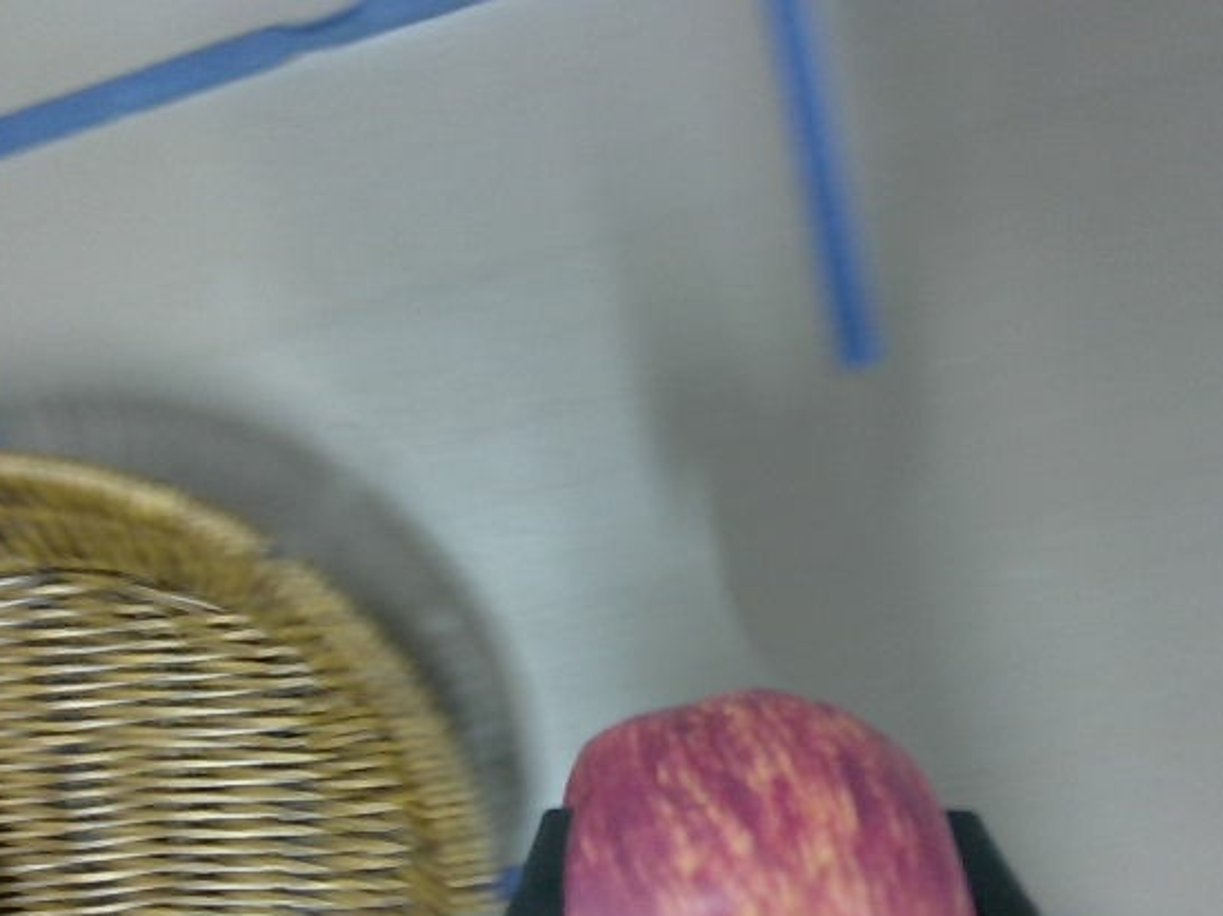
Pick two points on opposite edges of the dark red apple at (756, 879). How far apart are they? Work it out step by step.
Physical span ~ 4.7 cm
Opposite edges: (565, 879), (963, 879)
Span in the image = 963 - 565 = 398 px
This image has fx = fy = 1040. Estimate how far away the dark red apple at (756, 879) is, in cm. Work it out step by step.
Distance from the camera = focal length * physical span / span in the image = 1040 * 4.7 / 398 = 12.3 cm
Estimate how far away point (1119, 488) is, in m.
0.284
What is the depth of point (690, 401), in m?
0.283
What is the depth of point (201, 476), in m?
0.292
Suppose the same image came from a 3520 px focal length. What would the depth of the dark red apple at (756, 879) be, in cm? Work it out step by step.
Distance from the camera = focal length * physical span / span in the image = 3520 * 4.7 / 398 = 41.6 cm
